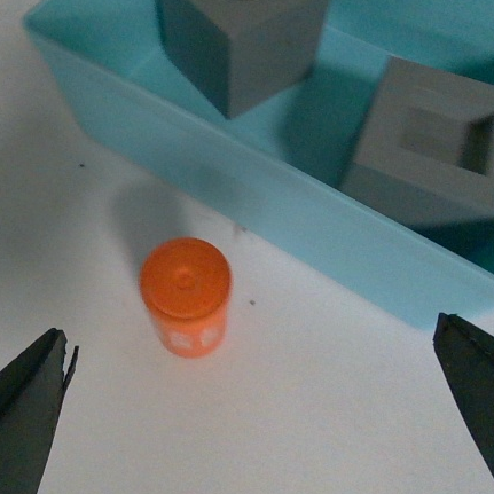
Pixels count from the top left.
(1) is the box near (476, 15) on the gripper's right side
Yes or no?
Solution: Yes
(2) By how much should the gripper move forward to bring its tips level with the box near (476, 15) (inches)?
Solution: 11.7 inches
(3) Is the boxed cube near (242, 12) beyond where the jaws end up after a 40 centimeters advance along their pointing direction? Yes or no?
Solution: No
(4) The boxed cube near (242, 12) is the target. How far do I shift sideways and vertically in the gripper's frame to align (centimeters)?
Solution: Right by 2.3 centimeters, then up by 4.3 centimeters
